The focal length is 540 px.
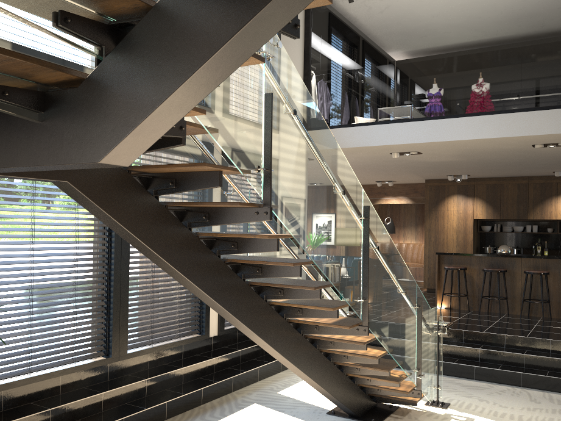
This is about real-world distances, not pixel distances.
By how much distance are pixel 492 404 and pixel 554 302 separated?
3.75 m

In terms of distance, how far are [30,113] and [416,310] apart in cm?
452

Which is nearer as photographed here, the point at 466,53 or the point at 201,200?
the point at 201,200

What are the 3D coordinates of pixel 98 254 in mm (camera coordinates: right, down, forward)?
(-1818, 435, 5388)

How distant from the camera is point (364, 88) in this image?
32.2 m

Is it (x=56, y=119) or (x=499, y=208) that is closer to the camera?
(x=56, y=119)

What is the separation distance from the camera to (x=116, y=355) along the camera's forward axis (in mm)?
5508

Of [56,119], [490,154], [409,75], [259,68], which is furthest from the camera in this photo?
[409,75]

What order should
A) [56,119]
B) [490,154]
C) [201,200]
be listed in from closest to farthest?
1. [56,119]
2. [201,200]
3. [490,154]

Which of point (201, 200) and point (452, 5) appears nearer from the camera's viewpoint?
point (201, 200)

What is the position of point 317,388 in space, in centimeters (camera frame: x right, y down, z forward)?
(33, 161, 486)

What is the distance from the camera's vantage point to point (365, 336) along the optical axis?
4559mm

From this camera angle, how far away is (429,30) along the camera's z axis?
100ft

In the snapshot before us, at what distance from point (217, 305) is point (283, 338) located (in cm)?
88

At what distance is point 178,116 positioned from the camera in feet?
5.29

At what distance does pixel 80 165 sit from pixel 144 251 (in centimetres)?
139

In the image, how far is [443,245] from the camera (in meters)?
12.9

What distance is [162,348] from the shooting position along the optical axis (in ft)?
20.0

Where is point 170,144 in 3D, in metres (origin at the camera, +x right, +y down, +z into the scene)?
(-0.53, -0.31, 2.58)

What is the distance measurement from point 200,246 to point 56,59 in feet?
4.48

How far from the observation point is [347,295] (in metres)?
4.00

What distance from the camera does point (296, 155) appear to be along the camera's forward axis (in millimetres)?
3348

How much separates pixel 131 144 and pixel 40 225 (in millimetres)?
3893
